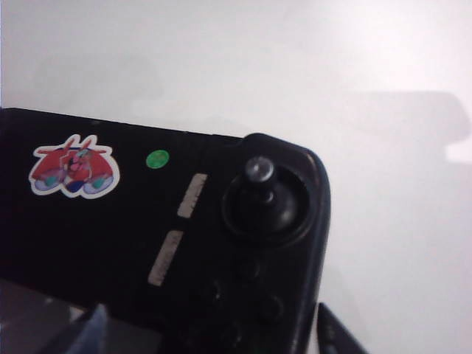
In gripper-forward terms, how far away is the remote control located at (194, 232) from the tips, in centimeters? 2.8 cm
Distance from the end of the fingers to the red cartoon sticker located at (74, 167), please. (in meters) 0.093 m
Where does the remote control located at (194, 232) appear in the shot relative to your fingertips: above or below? above
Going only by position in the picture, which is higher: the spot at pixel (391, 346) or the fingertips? the fingertips
